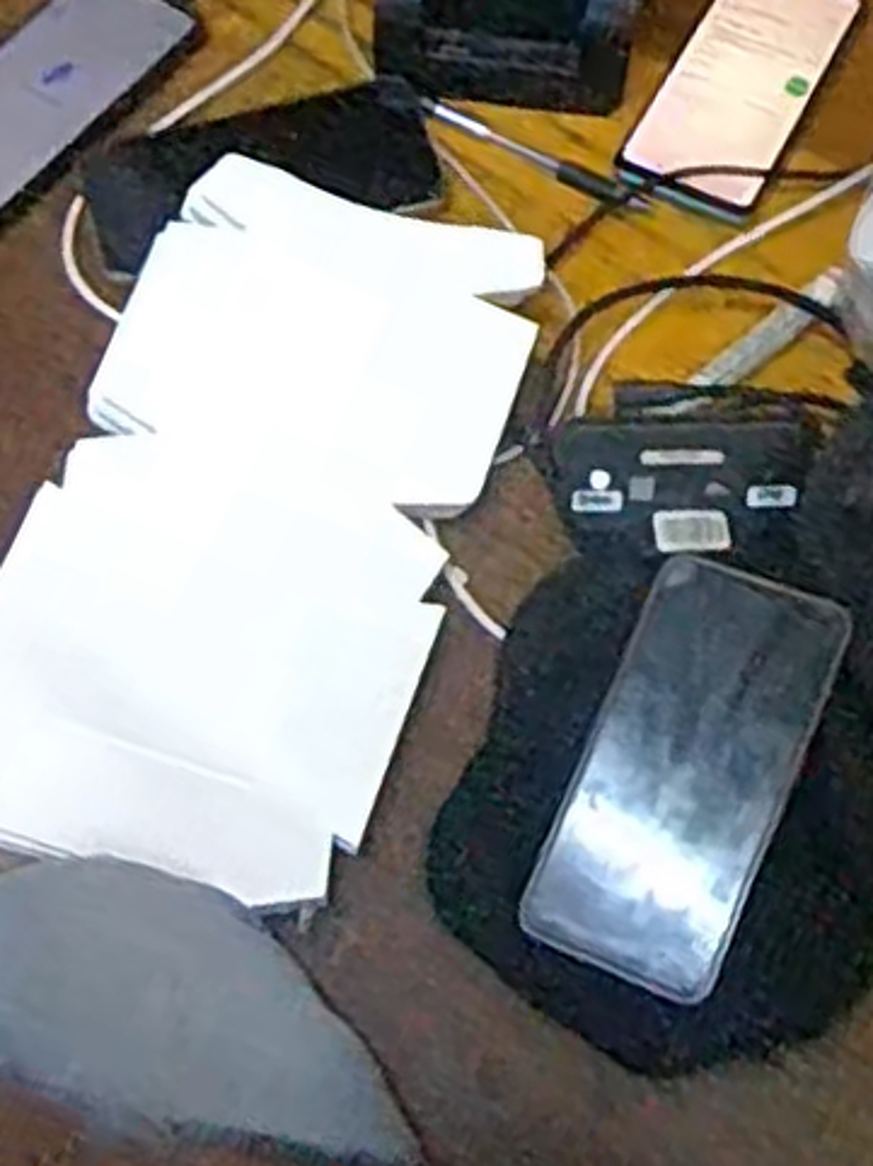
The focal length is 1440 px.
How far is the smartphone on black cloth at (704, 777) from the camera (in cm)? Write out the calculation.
Endpoints: (766, 579), (607, 973)
True span ~ 16.2 cm
Span in the image = sqrt((766 - 607)**2 + (973 - 579)**2) = 425 px
Depth = focal length * true span / span in the image = 1440 * 16.2 / 425 = 54.9 cm
